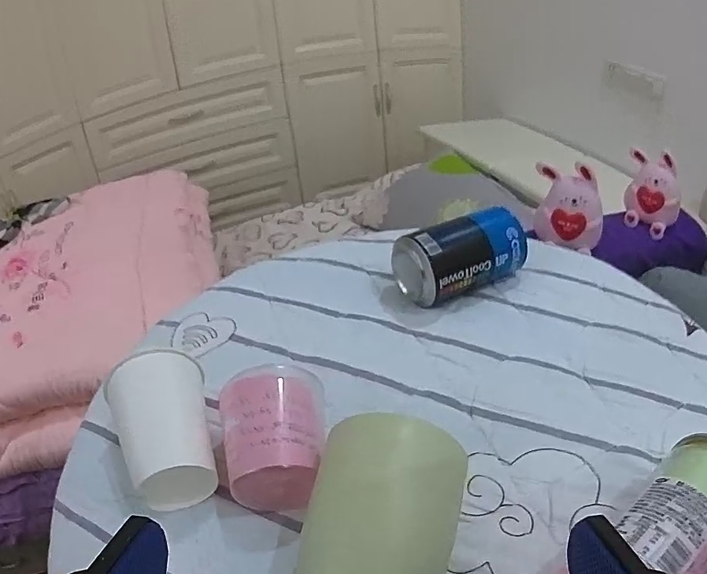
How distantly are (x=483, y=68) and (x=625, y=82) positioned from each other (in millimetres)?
771

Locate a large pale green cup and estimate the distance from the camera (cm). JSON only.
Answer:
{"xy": [378, 539], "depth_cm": 18.3}

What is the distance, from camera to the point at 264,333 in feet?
1.325

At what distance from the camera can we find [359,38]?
1.789m

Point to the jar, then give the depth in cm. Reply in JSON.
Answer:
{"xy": [690, 508], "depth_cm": 16.7}

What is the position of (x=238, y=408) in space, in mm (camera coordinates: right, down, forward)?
(-67, 69, 269)

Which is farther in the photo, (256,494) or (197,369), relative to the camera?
(197,369)

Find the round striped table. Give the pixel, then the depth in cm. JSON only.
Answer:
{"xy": [532, 350], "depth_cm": 35.8}

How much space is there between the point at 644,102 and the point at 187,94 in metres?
1.536

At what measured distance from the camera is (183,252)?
99.6 centimetres

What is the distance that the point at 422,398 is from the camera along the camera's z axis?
1.079ft

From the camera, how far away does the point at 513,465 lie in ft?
0.899

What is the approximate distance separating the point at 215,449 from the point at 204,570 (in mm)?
86

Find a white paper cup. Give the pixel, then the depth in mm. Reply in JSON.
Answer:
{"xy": [162, 437], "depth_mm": 254}

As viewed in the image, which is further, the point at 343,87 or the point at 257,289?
the point at 343,87

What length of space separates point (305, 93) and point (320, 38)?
235 millimetres

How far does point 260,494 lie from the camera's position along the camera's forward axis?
0.824ft

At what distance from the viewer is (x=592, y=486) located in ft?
0.825

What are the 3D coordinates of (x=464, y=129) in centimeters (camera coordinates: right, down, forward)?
(39.4, -58.9, 168.9)

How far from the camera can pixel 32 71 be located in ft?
4.546

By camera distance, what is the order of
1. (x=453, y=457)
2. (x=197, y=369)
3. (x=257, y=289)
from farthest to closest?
(x=257, y=289)
(x=197, y=369)
(x=453, y=457)
